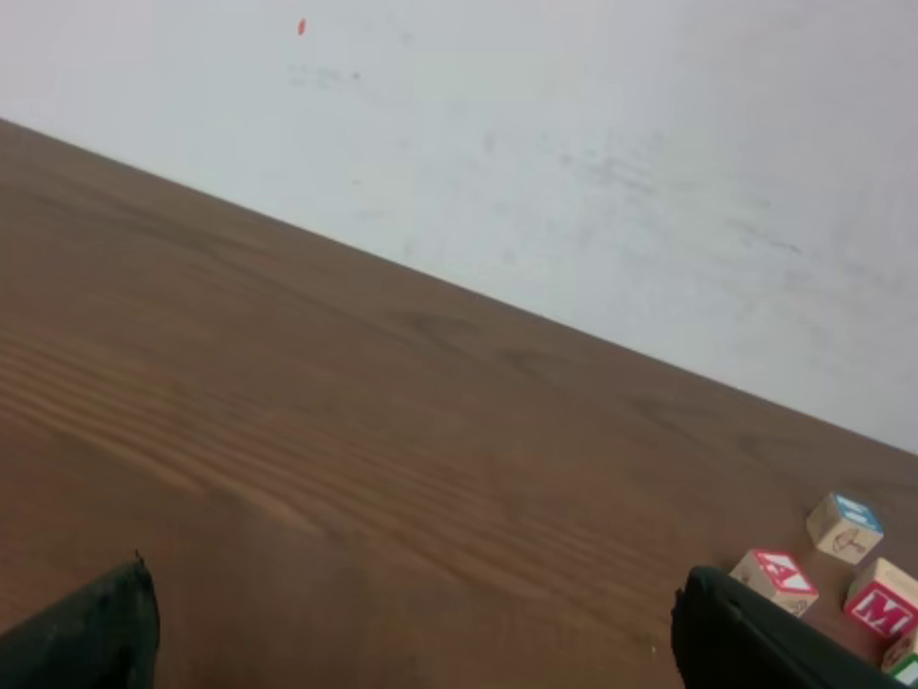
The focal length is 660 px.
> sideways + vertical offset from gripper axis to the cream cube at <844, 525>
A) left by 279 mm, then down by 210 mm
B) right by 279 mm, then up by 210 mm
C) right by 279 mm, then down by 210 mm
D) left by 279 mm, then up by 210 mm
C
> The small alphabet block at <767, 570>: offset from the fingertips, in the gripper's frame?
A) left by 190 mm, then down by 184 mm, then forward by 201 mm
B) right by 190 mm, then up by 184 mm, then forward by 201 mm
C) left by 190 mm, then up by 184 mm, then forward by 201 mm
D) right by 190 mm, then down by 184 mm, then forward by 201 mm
D
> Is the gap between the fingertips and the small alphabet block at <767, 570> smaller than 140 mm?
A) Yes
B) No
B
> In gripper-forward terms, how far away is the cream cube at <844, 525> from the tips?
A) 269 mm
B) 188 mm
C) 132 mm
A
